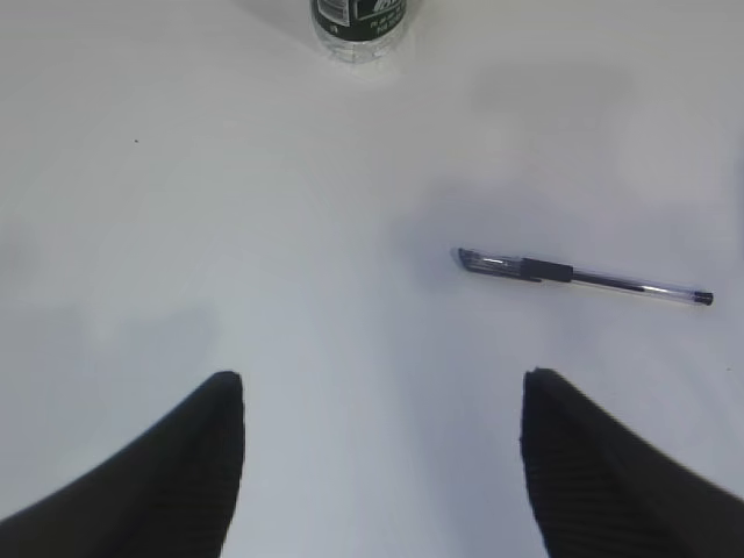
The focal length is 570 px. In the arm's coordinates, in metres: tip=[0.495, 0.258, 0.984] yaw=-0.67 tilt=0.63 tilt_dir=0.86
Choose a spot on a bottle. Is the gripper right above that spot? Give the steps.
Bottle: pixel (360, 29)
Spot straight below the gripper: (366, 413)
Gap right in the picture ≈ -0.006 m
Gap up in the picture ≈ 0.221 m
Picture right, in the arm's axes = (cos(yaw), sin(yaw)) = (cos(-0.67), sin(-0.67)) = (0.784, -0.621)
Picture up, in the arm's axes = (-sin(yaw), cos(yaw)) = (0.621, 0.784)
Move = gap right × picture right + gap up × picture up = -0.006 × (0.784, -0.621) + 0.221 × (0.621, 0.784) = (0.133, 0.177) m
Goal = tip + move = (0.495, 0.258) + (0.133, 0.177) = (0.628, 0.435) m
Distance to move = √(0.133² + 0.177²) = 0.221 m
Lined up (within 0.02 m)? 0.221 ≥ 0.02, so no
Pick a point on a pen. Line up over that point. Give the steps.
Pen: pixel (515, 267)
Spot straight below the gripper: (366, 413)
Gap right in the picture ≈ 0.088 m
Gap up in the picture ≈ 0.084 m
Picture right, in the arm's axes = (cos(yaw), sin(yaw)) = (cos(-0.67), sin(-0.67)) = (0.784, -0.621)
Picture up, in the arm's axes = (-sin(yaw), cos(yaw)) = (0.621, 0.784)
Move = gap right × picture right + gap up × picture up = 0.088 × (0.784, -0.621) + 0.084 × (0.621, 0.784) = (0.121, 0.011) m
Goal = tip + move = (0.495, 0.258) + (0.121, 0.011) = (0.616, 0.269) m
Distance to move = √(0.121² + 0.011²) = 0.121 m
Already lined up (within 0.02 m)? 0.121 ≥ 0.02, so no
